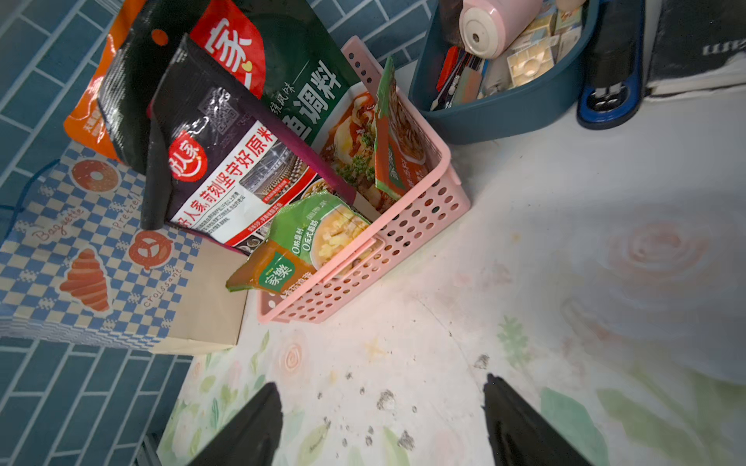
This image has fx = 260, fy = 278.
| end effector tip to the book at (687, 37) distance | 31cm. |
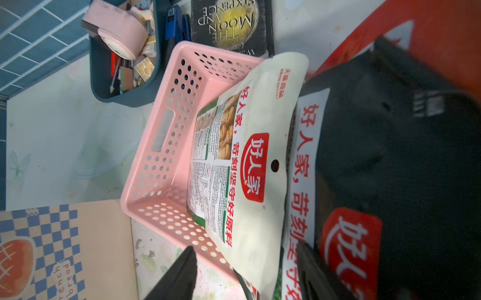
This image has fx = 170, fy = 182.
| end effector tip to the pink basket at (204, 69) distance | 28cm. |
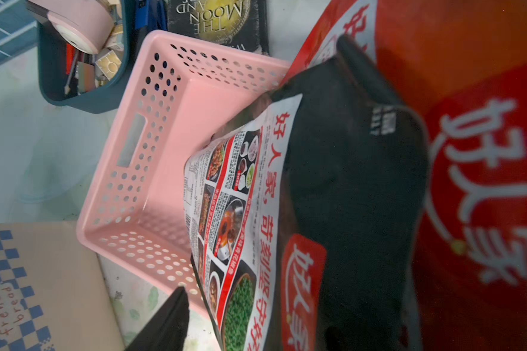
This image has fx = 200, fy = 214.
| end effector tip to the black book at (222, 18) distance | 34cm. |
